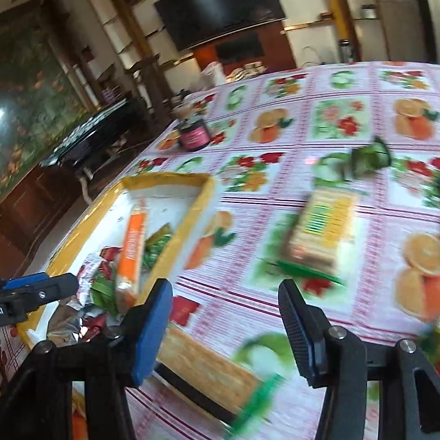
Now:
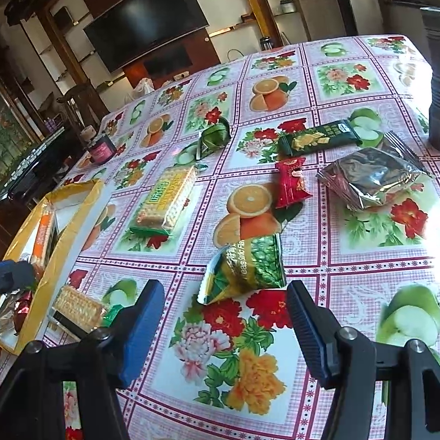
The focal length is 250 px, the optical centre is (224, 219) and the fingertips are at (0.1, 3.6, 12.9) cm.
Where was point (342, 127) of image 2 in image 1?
out of view
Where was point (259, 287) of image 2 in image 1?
out of view
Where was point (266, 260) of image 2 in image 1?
out of view
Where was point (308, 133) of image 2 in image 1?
out of view
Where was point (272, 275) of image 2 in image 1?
out of view
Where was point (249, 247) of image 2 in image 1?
out of view
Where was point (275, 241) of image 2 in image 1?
out of view
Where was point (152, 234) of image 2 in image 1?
[312, 276]
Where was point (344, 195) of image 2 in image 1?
out of view
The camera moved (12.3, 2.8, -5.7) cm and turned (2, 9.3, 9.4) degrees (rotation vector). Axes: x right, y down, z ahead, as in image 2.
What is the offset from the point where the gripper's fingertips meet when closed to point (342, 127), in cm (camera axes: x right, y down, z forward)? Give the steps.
Same point in image 1: out of view, so can't triangulate
Depth by eye ≈ 25.1 cm
Right of the camera ≈ 13.6 cm
Down from the camera ≈ -10.5 cm
From the fingertips = (right, down, depth) - fingertips = (13.6, -10.5, 25.1) - (0.1, 3.6, 12.9) = (13.5, -14.1, 12.2) cm
Is that point where the fingertips would close? no
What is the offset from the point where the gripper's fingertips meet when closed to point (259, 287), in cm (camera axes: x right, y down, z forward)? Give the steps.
Same point in image 1: out of view, so can't triangulate
Depth by eye ≈ 16.1 cm
Right of the camera = (x - centre x) * depth / focal length = (259 - 224) * 16.1 / 250 = 2.3 cm
Down from the camera = (y - centre y) * depth / focal length = (287 - 219) * 16.1 / 250 = 4.4 cm
From the fingertips = (right, down, depth) - fingertips = (2.3, 4.4, 16.1) - (0.1, 3.6, 12.9) = (2.2, 0.8, 3.2) cm
Is that point where the fingertips would close? no
